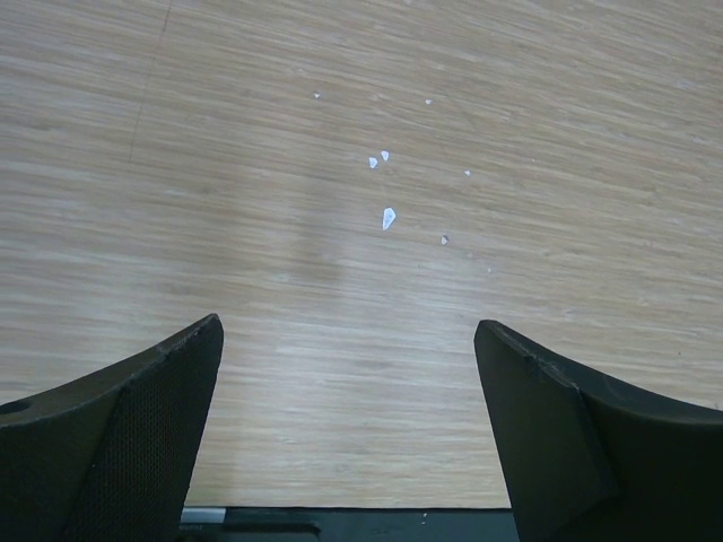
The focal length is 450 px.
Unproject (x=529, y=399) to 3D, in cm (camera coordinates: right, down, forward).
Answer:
(4.0, 3.0, 10.5)

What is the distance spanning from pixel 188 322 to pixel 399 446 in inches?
7.20

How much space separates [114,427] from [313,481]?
10.97 inches

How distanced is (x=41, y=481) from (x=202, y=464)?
276 millimetres

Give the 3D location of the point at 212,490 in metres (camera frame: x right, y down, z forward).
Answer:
(-0.106, 0.154, 0.313)

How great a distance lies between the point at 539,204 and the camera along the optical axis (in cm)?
35.1

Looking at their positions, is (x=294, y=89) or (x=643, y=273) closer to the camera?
(x=294, y=89)

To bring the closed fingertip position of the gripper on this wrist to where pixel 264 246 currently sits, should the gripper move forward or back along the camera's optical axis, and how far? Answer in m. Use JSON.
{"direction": "forward", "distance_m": 0.157}

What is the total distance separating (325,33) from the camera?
0.303 metres

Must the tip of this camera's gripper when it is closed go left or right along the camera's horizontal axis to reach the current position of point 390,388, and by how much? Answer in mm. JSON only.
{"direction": "right", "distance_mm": 24}

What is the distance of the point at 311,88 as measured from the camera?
304 mm

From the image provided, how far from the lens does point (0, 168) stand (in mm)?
267

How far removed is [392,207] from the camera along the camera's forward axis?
32.4 centimetres

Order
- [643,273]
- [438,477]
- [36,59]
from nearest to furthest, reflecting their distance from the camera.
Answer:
[36,59] < [438,477] < [643,273]

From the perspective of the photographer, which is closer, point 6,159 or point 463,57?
point 6,159

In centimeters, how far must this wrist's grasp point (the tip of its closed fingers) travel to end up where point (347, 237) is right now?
17.5

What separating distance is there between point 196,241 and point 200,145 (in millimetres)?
63

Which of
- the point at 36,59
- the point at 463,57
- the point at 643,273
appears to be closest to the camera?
the point at 36,59

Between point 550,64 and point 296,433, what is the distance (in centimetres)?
34.1

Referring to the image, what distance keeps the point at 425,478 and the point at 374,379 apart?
0.307 ft

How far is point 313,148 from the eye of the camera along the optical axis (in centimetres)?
30.8

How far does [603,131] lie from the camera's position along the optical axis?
1.176 feet

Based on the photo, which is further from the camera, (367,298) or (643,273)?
(643,273)

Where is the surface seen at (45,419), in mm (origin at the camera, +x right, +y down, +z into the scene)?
(-48, 22, 66)

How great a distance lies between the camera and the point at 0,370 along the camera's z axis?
0.276 metres

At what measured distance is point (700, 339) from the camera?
1.310 ft

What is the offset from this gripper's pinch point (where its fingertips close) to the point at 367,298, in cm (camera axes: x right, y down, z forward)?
(0.7, 0.0, 17.7)
